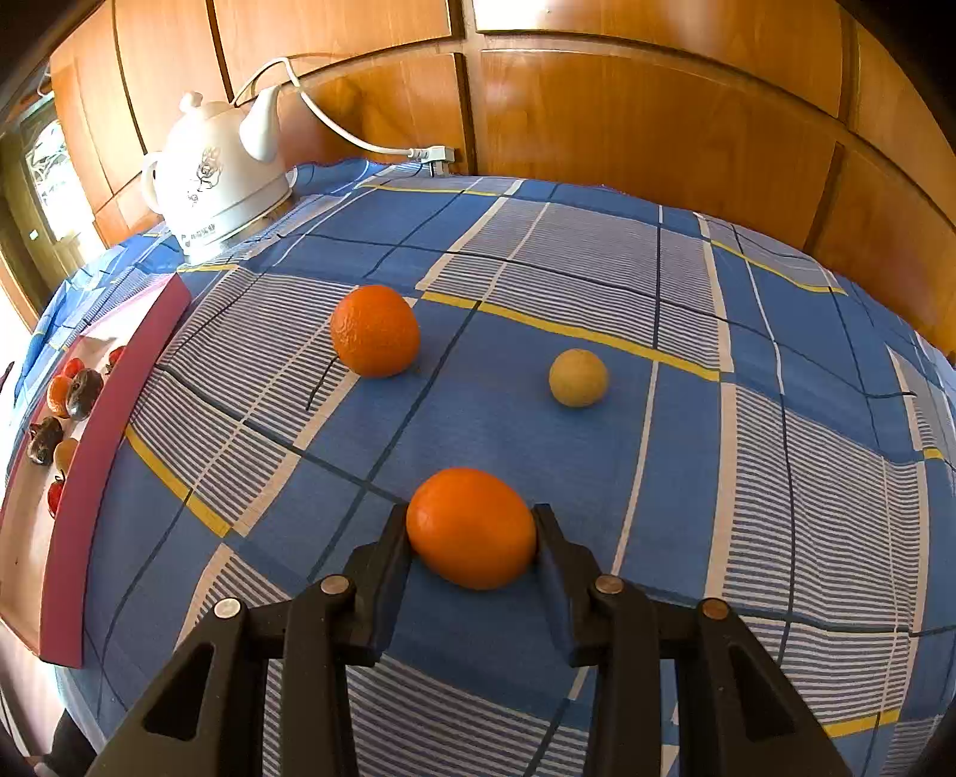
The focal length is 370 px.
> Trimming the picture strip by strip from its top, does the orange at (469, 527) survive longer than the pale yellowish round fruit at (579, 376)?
yes
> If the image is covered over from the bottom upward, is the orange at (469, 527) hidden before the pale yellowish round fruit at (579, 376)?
yes
